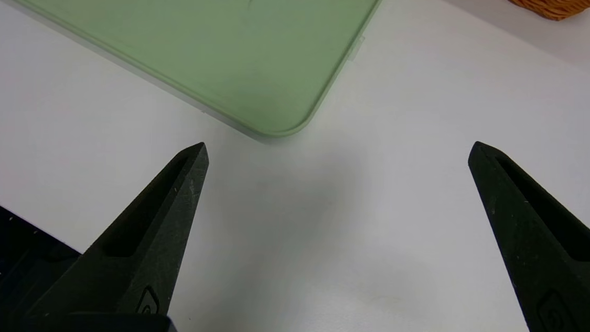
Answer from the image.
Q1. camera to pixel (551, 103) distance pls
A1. 31.5 centimetres.

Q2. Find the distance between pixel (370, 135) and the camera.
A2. 29.4 centimetres.

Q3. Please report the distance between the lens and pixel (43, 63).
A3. 29.5 centimetres.

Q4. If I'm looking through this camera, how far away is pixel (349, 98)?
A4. 30.3 centimetres.

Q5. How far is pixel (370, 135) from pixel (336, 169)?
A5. 4.4 centimetres.

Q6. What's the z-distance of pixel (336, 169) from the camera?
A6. 28.3 centimetres.

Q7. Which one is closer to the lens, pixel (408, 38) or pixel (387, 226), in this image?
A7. Pixel (387, 226).

